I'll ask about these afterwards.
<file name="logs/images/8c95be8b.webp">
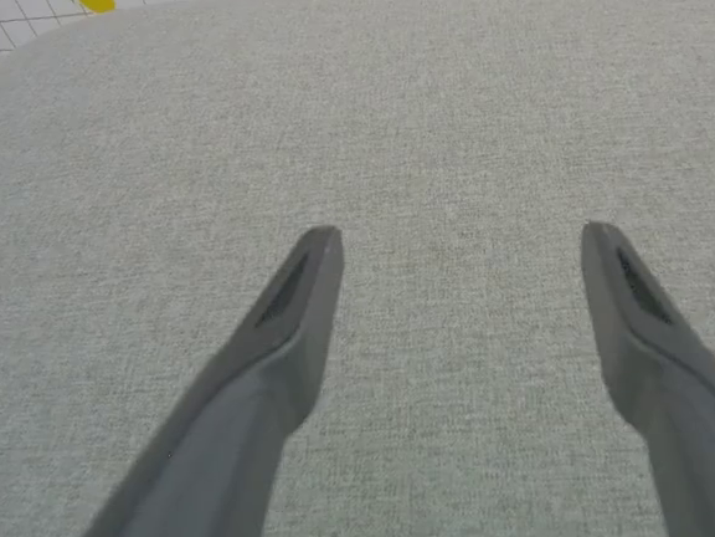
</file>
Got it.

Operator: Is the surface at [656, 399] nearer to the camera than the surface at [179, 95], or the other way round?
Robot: The surface at [656, 399] is nearer the lens.
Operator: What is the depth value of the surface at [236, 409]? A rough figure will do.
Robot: Approximately 8 centimeters.
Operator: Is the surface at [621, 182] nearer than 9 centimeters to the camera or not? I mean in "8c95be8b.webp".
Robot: No.
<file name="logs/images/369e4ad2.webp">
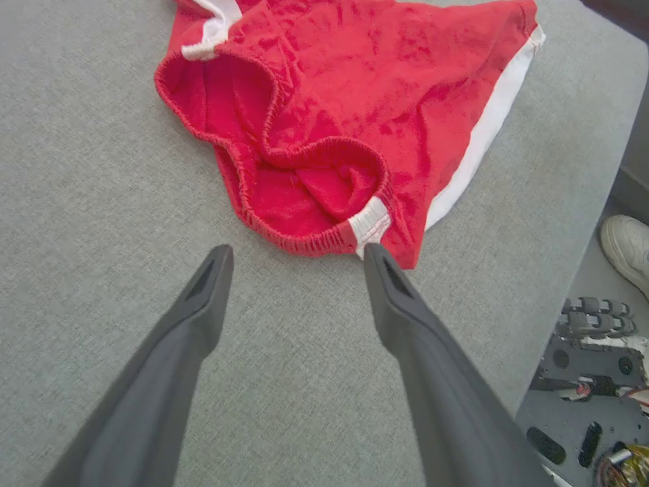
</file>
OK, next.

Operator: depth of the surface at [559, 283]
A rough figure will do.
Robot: 26 centimeters, roughly.
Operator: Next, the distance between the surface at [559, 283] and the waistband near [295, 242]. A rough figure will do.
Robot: The distance is about 20 centimeters.
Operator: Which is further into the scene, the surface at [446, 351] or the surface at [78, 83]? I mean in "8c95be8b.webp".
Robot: I'd go with the surface at [78, 83].
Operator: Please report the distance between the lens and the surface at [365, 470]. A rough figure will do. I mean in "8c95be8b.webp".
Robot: That's 17 centimeters.
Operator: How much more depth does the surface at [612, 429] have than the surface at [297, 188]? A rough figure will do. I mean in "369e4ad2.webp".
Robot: Roughly 27 centimeters.
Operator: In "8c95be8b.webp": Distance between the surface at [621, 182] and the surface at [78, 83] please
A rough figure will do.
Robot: It's about 29 centimeters.
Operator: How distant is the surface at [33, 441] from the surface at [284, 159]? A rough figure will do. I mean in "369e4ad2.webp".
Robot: ~19 centimeters
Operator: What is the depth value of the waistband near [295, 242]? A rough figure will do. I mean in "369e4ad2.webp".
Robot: That's 17 centimeters.
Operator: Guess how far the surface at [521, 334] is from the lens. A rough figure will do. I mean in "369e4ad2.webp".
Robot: The depth is 23 centimeters.
